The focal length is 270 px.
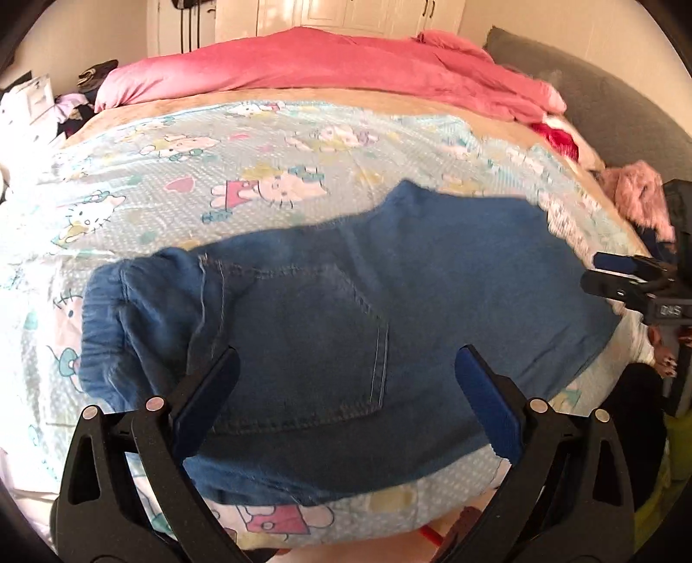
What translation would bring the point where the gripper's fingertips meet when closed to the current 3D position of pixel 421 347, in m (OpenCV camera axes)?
(0.047, 0.010, 0.025)

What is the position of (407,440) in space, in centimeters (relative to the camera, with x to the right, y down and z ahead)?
(3.3, 8.7, 12.0)

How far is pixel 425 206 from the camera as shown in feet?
0.799

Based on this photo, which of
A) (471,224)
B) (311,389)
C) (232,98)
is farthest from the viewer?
(232,98)

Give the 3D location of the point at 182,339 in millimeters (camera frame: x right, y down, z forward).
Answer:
(-79, 31, 110)

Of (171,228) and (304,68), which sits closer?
(171,228)

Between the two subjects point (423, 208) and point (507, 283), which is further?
point (423, 208)

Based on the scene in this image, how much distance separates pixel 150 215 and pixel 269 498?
10.32 inches

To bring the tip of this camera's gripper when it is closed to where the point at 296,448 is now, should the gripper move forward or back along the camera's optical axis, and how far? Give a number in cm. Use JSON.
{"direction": "back", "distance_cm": 2.7}

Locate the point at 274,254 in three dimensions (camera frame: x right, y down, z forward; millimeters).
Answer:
(-48, -14, 175)

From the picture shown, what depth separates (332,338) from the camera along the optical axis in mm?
149

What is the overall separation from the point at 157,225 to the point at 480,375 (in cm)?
27.4

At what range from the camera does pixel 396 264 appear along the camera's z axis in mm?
193

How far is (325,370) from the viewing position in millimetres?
135

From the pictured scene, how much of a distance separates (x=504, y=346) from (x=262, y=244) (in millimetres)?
181

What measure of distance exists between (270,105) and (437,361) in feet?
1.630

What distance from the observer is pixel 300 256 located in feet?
0.593

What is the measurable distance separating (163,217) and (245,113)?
293 millimetres

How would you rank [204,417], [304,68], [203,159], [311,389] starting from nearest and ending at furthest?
[204,417]
[311,389]
[203,159]
[304,68]

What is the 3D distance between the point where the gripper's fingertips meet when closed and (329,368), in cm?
1.8

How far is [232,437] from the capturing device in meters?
0.097

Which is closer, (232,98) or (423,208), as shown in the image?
(423,208)

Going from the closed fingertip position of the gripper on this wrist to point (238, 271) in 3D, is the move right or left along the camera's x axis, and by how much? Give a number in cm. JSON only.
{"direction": "left", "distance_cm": 6.6}

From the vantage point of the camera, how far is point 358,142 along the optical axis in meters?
0.348

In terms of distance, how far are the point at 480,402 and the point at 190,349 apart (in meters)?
0.129

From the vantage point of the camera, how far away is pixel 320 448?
108 millimetres

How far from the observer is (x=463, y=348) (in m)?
0.101
